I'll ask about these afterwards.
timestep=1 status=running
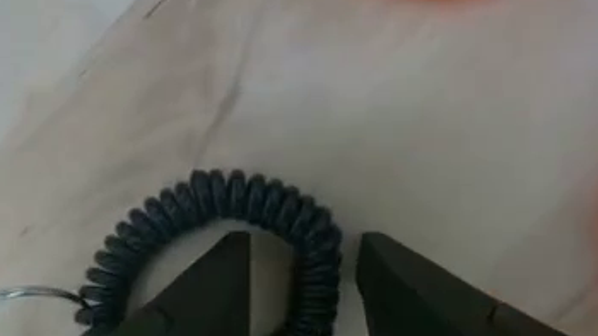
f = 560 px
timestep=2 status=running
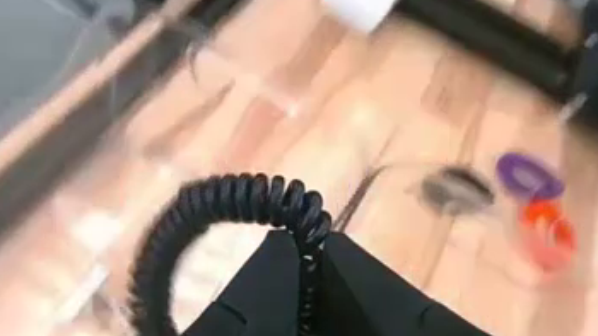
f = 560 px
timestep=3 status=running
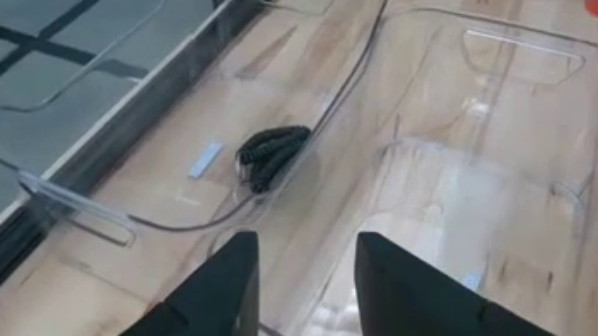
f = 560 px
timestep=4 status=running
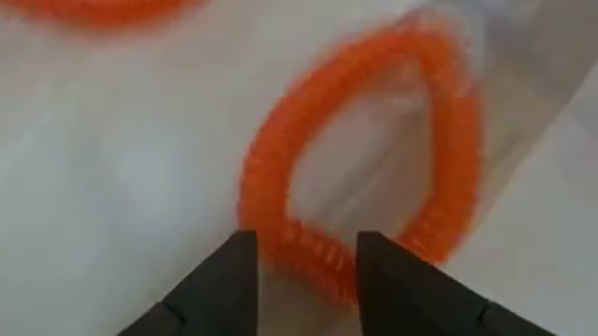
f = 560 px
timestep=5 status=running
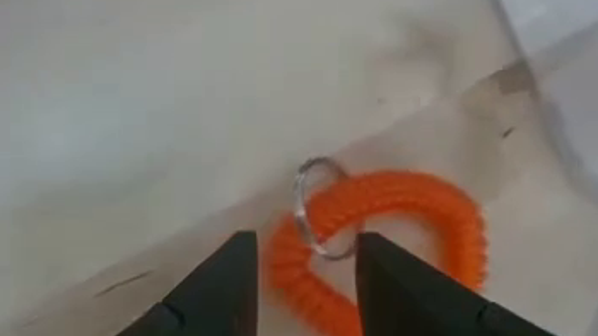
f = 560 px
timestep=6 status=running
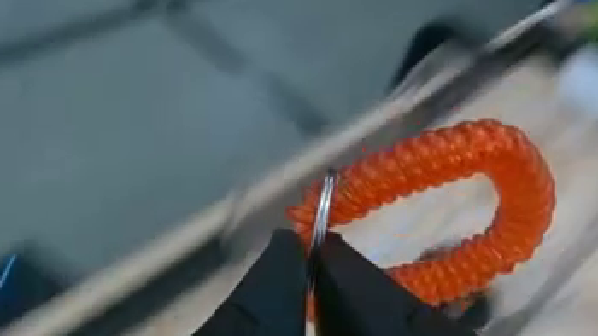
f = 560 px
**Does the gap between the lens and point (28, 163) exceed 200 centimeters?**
No

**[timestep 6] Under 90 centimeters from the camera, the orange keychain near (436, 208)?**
Yes

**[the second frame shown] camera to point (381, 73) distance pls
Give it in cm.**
49.9 centimeters

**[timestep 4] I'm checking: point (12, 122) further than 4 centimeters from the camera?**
Yes

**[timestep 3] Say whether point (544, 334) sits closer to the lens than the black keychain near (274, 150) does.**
Yes

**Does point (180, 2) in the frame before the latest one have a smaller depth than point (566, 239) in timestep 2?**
Yes

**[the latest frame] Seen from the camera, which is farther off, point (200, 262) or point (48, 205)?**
Point (48, 205)

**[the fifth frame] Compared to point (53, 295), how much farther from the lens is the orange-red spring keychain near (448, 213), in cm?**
3.3 centimeters

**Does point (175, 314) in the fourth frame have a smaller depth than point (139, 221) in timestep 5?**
Yes

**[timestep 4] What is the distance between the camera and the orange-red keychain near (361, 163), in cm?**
11.3 centimeters

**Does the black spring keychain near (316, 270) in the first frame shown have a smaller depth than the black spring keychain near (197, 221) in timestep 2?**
Yes

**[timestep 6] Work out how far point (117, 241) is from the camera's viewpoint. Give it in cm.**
135.8 centimeters

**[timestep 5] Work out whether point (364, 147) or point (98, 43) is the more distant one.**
Point (364, 147)

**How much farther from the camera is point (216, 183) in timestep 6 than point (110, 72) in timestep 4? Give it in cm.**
144.9 centimeters

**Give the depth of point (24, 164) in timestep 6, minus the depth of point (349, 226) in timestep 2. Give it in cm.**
104.5 centimeters

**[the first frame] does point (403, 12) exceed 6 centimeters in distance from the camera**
Yes

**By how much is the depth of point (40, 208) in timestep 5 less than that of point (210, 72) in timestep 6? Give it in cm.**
176.4 centimeters

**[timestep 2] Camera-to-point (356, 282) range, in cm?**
8.3 centimeters

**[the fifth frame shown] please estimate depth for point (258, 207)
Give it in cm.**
13.2 centimeters

